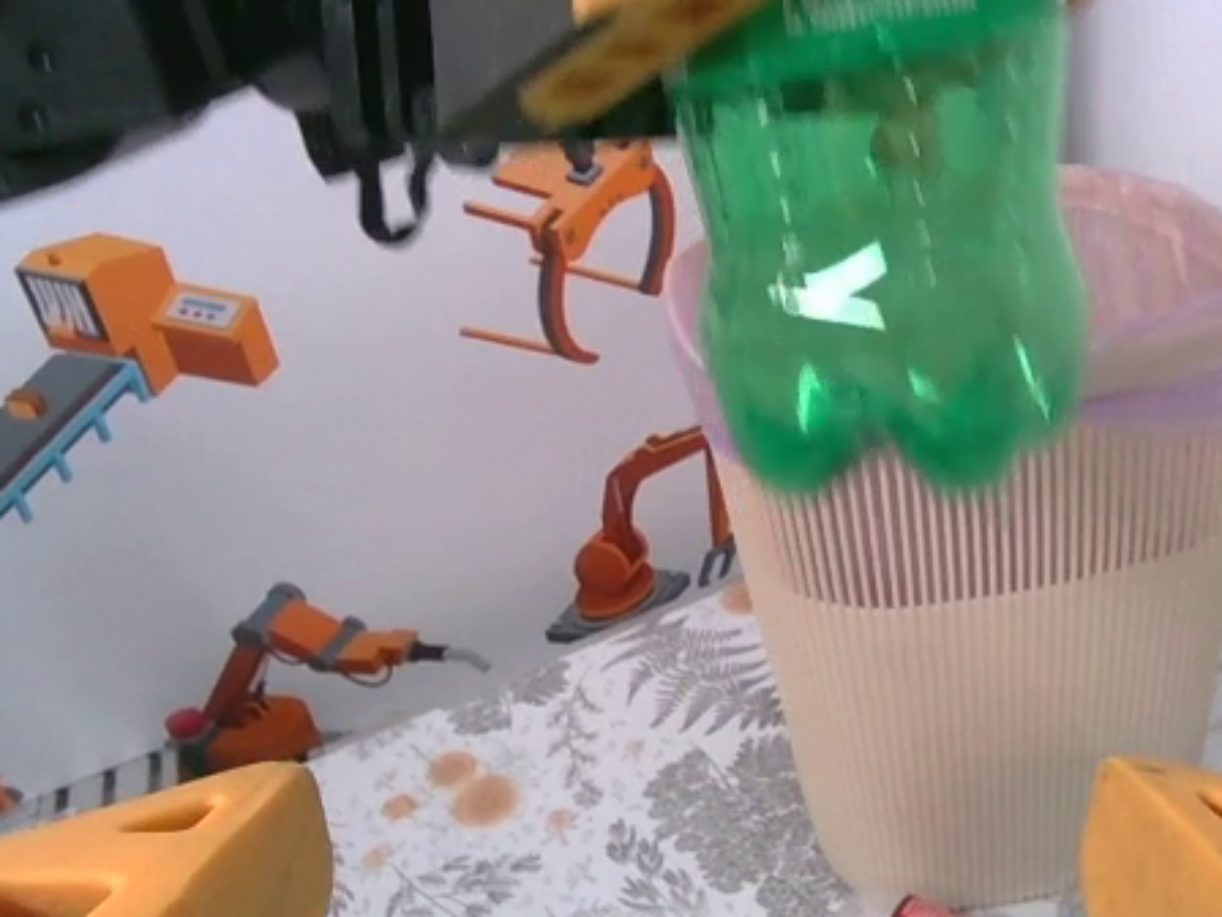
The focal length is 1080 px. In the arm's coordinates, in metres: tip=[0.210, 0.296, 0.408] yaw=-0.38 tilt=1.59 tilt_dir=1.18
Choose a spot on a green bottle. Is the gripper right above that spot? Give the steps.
Green bottle: pixel (868, 126)
Going straight down, the gripper lands: below the picture
Gap right in the picture ≈ 0.029 m
Gap up in the picture ≈ 0.078 m
Picture right, in the arm's axes = (cos(yaw), sin(yaw)) = (cos(-0.38), sin(-0.38)) = (0.929, -0.371)
Picture up, in the arm's axes = (-sin(yaw), cos(yaw)) = (0.371, 0.929)
Move = gap right × picture right + gap up × picture up = 0.029 × (0.929, -0.371) + 0.078 × (0.371, 0.929) = (0.056, 0.062) m
Goal = tip + move = (0.210, 0.296) + (0.056, 0.062) = (0.266, 0.358) m
Length of the move = √(0.056² + 0.062²) = 0.084 m
Lined up (within 0.02 m)? 0.084 ≥ 0.02, so no
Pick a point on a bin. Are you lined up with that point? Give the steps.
Bin: pixel (972, 645)
Going straight down, the gripper lands: below the picture
Gap right in the picture ≈ 0.081 m
Gap up in the picture ≈ 0.285 m
Picture right, in the arm's axes = (cos(yaw), sin(yaw)) = (cos(-0.38), sin(-0.38)) = (0.929, -0.371)
Picture up, in the arm's axes = (-sin(yaw), cos(yaw)) = (0.371, 0.929)
Move = gap right × picture right + gap up × picture up = 0.081 × (0.929, -0.371) + 0.285 × (0.371, 0.929) = (0.181, 0.235) m
Goal = tip + move = (0.210, 0.296) + (0.181, 0.235) = (0.391, 0.531) m
Length of the move = √(0.181² + 0.235²) = 0.297 m
Lined up (within 0.02 m)? 0.297 ≥ 0.02, so no
